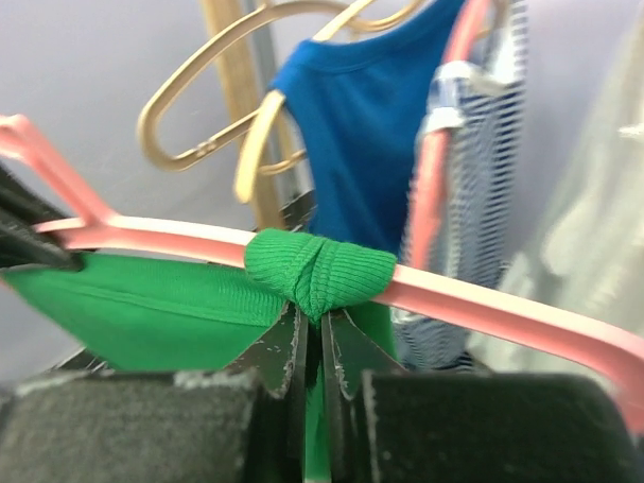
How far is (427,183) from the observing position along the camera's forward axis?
0.249 meters

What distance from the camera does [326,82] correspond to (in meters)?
0.347

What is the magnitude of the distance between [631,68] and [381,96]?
23.0 cm

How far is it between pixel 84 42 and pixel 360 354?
730 millimetres

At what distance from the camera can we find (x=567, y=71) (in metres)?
0.544

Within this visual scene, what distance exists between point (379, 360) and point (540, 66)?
61.4 centimetres

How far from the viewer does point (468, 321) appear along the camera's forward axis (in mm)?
130

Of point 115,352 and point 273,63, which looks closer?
point 115,352

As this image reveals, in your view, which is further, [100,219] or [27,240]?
[27,240]

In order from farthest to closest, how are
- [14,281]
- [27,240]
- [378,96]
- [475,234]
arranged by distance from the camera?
[475,234] → [378,96] → [14,281] → [27,240]

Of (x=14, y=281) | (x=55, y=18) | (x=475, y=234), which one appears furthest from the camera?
(x=55, y=18)

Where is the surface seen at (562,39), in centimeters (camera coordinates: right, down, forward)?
(30.7, -25.7, 52.9)

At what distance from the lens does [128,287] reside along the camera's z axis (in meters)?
0.212

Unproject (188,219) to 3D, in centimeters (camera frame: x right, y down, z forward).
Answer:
(-28.2, -4.7, 87.4)

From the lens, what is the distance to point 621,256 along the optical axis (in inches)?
14.24

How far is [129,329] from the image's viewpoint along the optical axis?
0.753 feet

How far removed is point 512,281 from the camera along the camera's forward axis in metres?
0.547

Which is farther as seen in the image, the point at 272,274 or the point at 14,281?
the point at 14,281

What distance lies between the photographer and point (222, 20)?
47.1 cm

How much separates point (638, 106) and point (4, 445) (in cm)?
47.8

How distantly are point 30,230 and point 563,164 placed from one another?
656 millimetres

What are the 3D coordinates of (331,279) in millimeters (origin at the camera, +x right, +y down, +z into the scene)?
(3, 11, 122)

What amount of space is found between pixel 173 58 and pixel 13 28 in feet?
0.780
